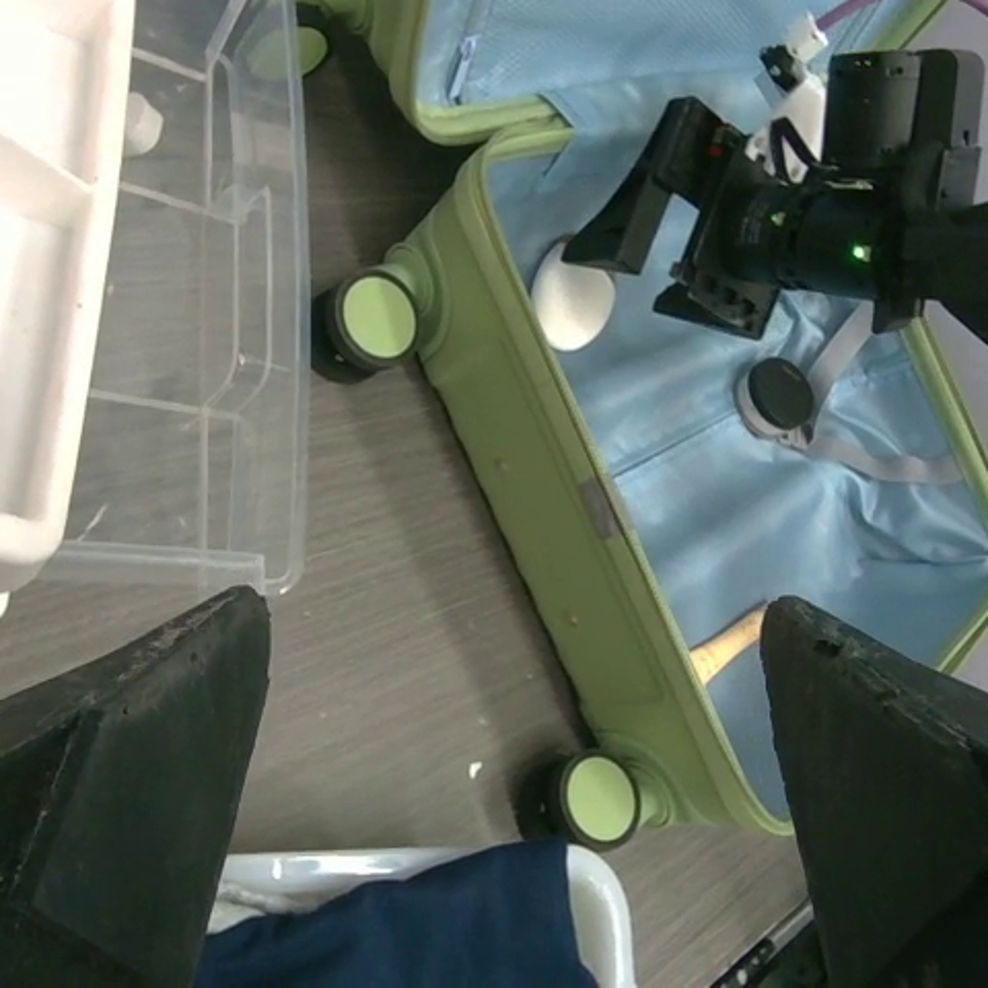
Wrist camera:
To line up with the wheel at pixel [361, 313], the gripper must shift left.
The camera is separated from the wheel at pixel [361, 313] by 48.0 cm.
